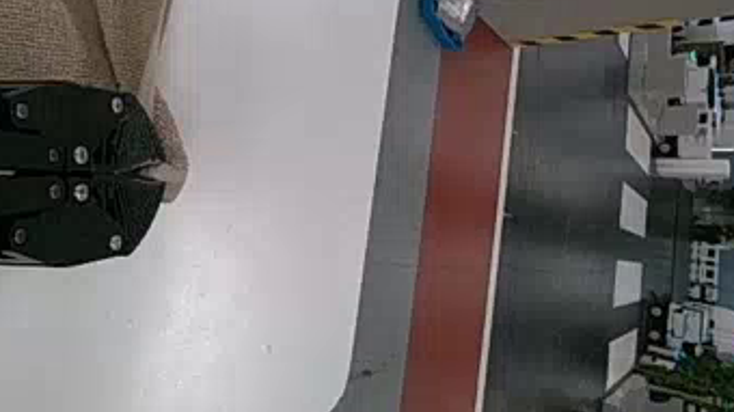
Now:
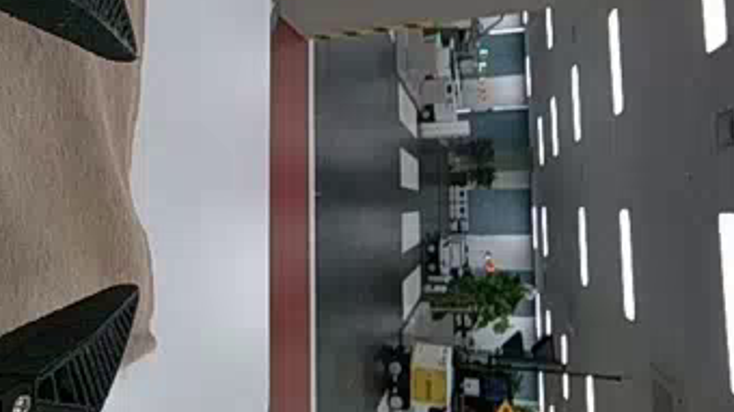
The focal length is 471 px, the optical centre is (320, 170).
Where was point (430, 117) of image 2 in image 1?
[671, 151]
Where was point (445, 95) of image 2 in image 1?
[696, 126]
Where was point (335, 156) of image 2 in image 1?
[534, 182]
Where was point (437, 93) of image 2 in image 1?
[684, 122]
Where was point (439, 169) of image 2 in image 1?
[678, 218]
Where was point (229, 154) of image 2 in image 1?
[325, 68]
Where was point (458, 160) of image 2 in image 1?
[709, 210]
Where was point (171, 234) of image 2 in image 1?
[223, 128]
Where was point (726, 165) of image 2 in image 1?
out of view
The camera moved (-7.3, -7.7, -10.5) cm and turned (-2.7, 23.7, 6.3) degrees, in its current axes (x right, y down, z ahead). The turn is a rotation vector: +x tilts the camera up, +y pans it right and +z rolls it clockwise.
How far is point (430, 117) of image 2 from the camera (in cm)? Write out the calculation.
Match in image 1: (671, 151)
Lens distortion: small
Corrected for the turn = (671, 151) rotated by (2.7, -23.7, -6.3) degrees = (425, 112)
Shift in x = 425 - 430 = -5 px, too small to triangulate
Depth ≈ 908.9 cm
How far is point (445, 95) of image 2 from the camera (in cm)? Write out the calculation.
Match in image 1: (696, 126)
Lens distortion: small
Corrected for the turn = (696, 126) rotated by (2.7, -23.7, -6.3) degrees = (440, 90)
Shift in x = 440 - 445 = -5 px, too small to triangulate
Depth ≈ 851.6 cm
